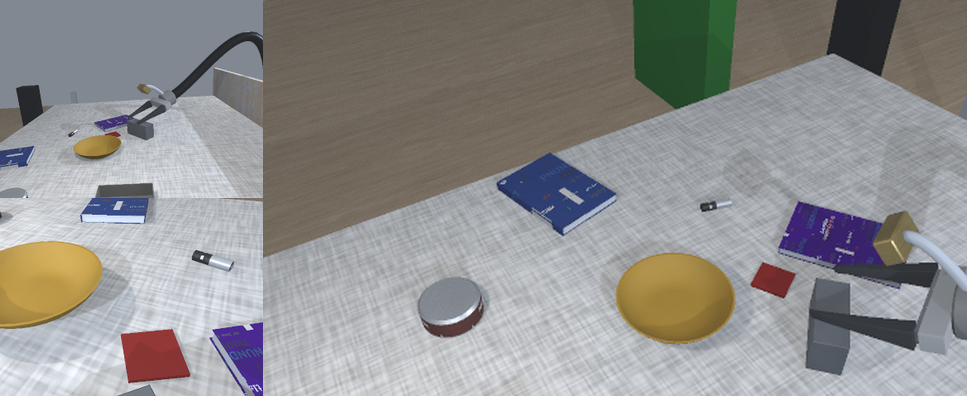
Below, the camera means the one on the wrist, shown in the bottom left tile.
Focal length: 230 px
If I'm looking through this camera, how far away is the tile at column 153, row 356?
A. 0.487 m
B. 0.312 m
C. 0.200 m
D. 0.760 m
C. 0.200 m
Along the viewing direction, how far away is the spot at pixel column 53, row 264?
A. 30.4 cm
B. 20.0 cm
A. 30.4 cm
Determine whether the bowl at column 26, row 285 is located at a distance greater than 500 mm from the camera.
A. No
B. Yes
A. No
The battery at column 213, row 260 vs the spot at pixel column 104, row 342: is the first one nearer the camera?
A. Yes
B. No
B. No
